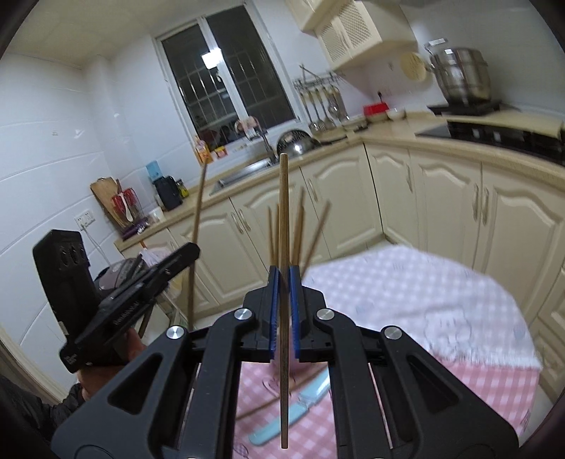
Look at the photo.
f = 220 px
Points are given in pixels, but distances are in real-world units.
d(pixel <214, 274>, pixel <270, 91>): 5 feet
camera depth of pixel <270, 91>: 5 feet
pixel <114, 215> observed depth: 4 feet
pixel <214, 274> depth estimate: 4 feet
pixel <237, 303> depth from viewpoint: 5 feet
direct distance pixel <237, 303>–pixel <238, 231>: 2 feet
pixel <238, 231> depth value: 4 feet
